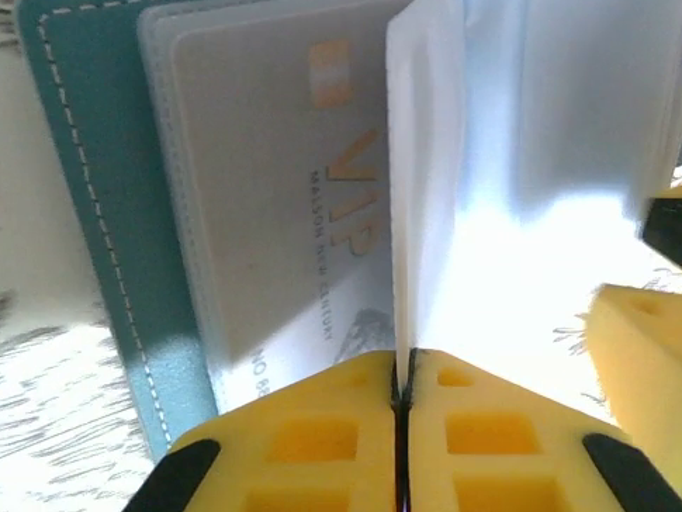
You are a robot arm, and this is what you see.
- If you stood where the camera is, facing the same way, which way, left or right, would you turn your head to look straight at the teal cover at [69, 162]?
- Left.
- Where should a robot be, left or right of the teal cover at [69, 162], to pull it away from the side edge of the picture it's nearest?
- Right.
